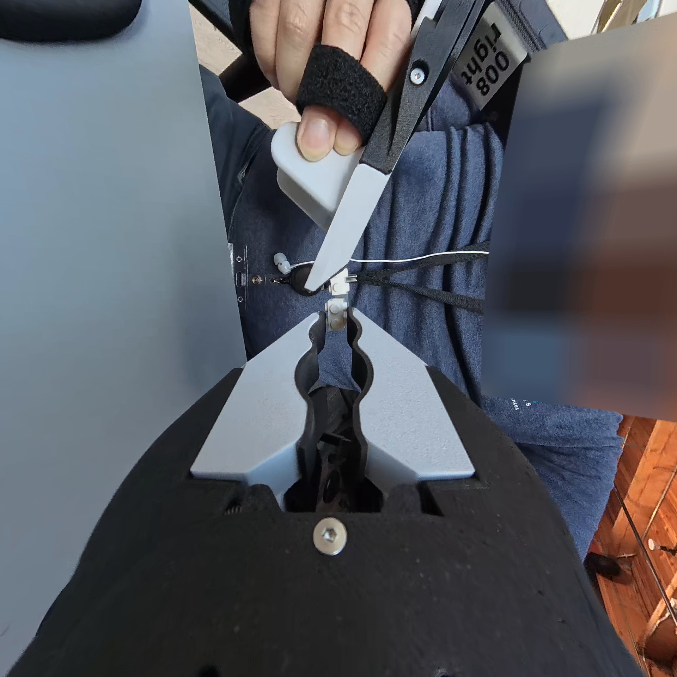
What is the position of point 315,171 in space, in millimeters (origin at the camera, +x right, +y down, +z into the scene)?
(-11, -81, 138)

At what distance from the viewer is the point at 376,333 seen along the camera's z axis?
0.113 m

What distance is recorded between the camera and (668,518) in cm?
361.5

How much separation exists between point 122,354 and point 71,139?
0.390ft

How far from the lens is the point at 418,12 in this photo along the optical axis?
4.95 inches

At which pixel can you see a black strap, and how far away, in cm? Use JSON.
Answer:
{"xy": [340, 91], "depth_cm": 11.7}

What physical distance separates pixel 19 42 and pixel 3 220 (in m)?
0.081

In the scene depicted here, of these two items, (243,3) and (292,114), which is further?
(292,114)

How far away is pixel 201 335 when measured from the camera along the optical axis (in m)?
0.232

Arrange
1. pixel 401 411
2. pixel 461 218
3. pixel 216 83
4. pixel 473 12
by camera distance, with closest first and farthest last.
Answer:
pixel 401 411, pixel 473 12, pixel 461 218, pixel 216 83

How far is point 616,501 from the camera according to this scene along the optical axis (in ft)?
13.479

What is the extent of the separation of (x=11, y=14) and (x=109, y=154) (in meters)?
0.054

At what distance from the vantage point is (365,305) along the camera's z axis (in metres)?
0.308

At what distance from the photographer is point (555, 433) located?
30.6 centimetres

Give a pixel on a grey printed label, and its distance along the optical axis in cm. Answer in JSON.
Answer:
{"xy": [483, 62], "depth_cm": 15.8}

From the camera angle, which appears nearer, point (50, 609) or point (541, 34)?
point (541, 34)

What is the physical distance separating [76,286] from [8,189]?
4.8cm

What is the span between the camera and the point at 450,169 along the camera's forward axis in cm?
28.4

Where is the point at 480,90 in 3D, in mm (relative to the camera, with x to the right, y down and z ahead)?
(85, -149, 170)
